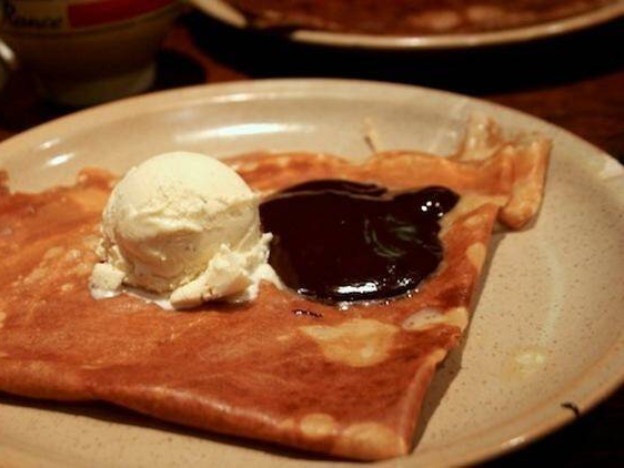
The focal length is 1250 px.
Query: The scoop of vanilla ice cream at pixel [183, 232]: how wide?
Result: Approx. 0.05 meters.
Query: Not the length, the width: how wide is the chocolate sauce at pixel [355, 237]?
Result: Approx. 0.05 meters.
